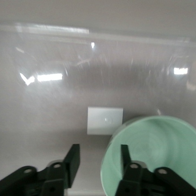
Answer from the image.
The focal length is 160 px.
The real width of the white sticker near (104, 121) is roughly 4.6 cm.
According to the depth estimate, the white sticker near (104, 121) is 21.0 cm from the camera.
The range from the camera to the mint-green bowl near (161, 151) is 22.4 cm.
